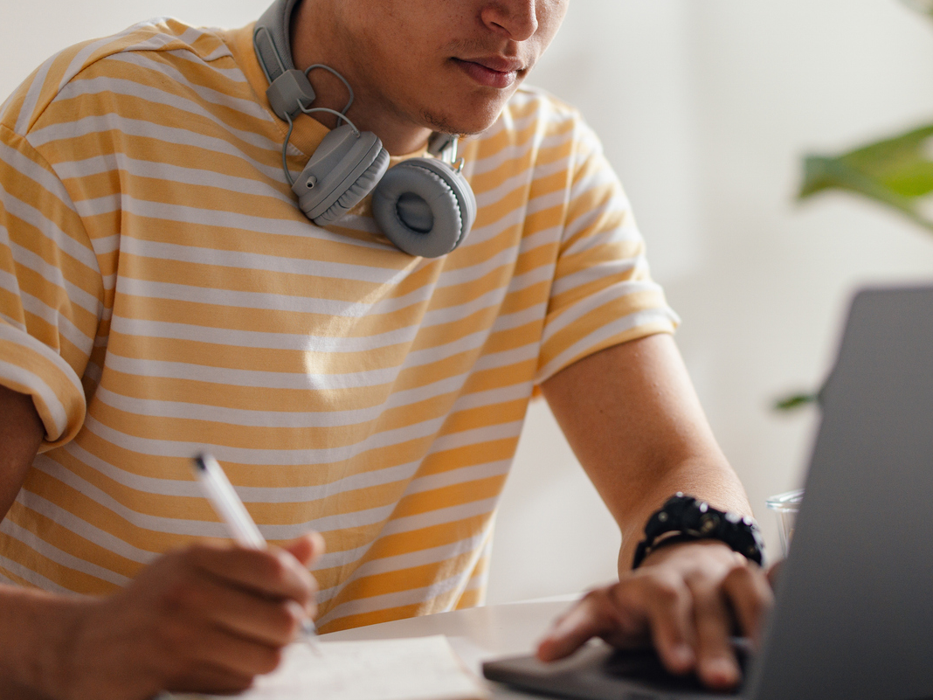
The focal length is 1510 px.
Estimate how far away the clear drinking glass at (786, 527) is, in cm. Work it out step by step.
Edges: (799, 488), (781, 556)
Physical span ~ 3.7 cm
Span in pixels = sqrt((799 - 781)**2 + (556 - 488)**2) = 70 px
Depth = focal length * physical span / span in pixels = 1510 * 3.7 / 70 = 79.8 cm
